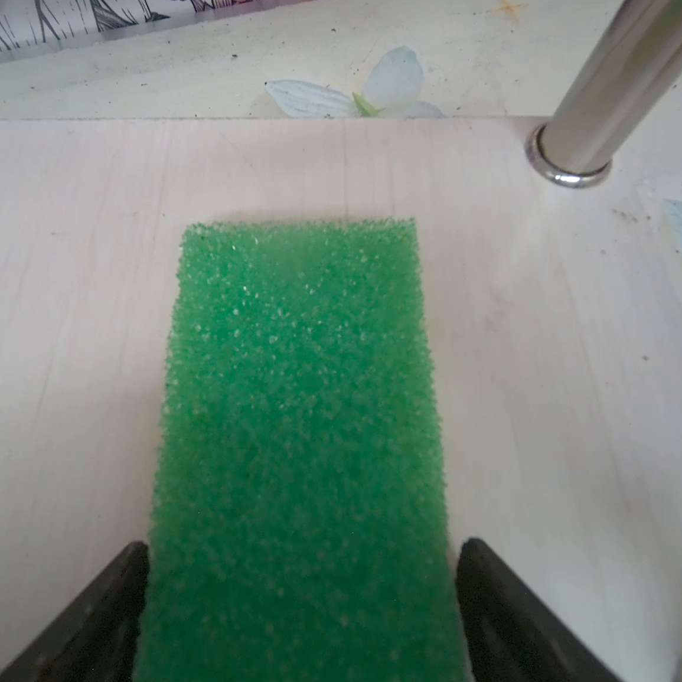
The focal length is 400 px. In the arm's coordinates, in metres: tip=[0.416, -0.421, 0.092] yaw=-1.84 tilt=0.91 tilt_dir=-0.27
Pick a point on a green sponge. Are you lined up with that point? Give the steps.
Green sponge: pixel (299, 606)
Where the gripper would land if it went straight down: (304, 569)
Offset right in the image ≈ -0.001 m
Offset up in the image ≈ -0.007 m
Image right, in the arm's axes = (cos(yaw), sin(yaw)) = (cos(-1.84), sin(-1.84)) = (-0.266, -0.964)
Image up, in the arm's axes = (-sin(yaw), cos(yaw)) = (0.964, -0.266)
Move = offset right · image right + offset up · image up = -0.001 · (-0.266, -0.964) + (-0.007) · (0.964, -0.266) = (-0.006, 0.003) m
New position = tip + move = (0.416, -0.421) + (-0.006, 0.003) = (0.410, -0.418) m
Distance to move = √((-0.006)² + 0.003²) = 0.007 m
Lined up (within 0.02 m)? 0.007 < 0.02, so yes
